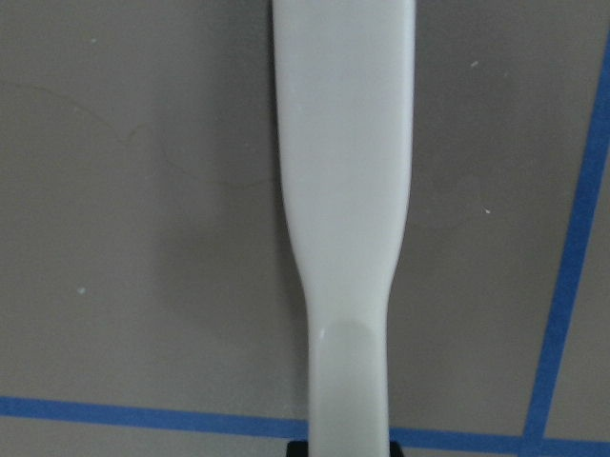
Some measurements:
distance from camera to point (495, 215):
187 mm
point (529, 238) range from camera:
189 mm
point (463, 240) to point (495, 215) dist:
17 mm
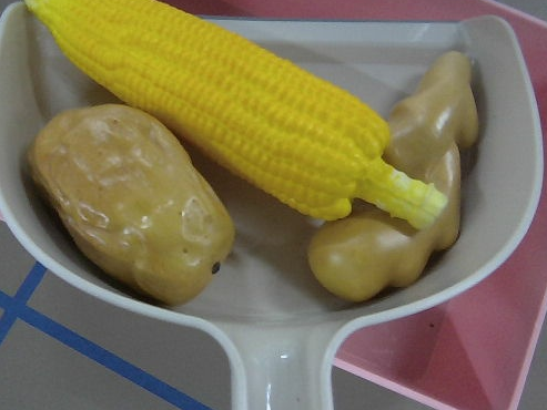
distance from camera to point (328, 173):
184 mm
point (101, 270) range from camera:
175 mm
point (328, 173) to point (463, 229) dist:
65 mm
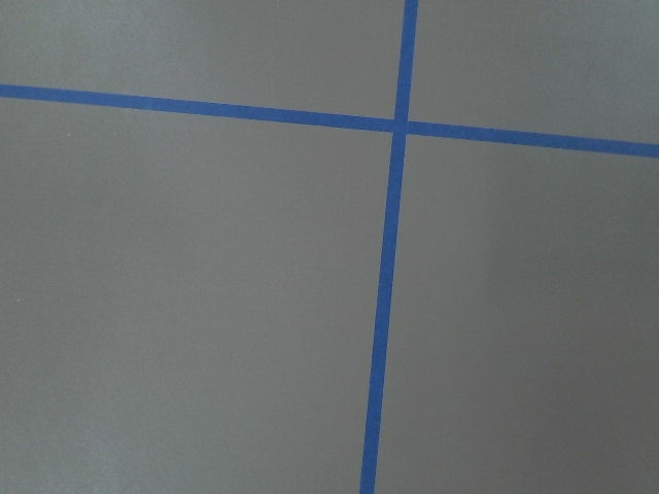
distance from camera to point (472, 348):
325 mm
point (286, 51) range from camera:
346 mm
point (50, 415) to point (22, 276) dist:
98 mm
